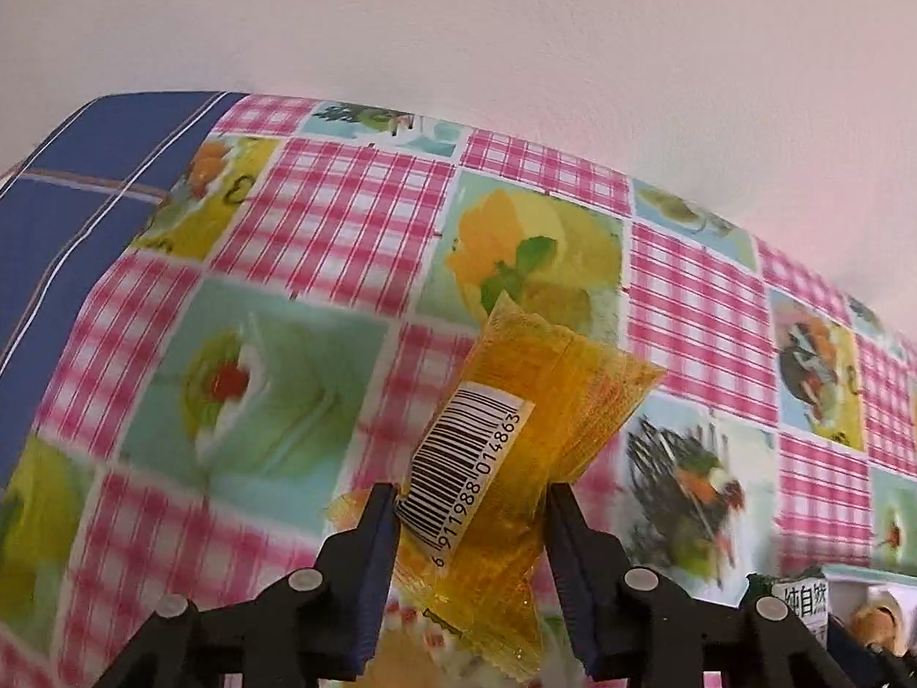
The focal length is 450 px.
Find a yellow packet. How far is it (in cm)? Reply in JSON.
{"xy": [536, 401], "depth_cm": 11.5}
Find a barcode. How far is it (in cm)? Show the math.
Position in the image: (459, 457)
Edge pixels: (414, 538), (496, 389)
Size in the image = sqrt((496 - 414)^2 + (538 - 389)^2) = 170 px
Real size ≈ 4.3 cm
Depth = focal length * real size / size in the image = 450 * 4.3 / 170 = 11.4 cm
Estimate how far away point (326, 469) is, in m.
0.195
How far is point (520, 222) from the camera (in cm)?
27.0
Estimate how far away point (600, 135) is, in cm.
28.8
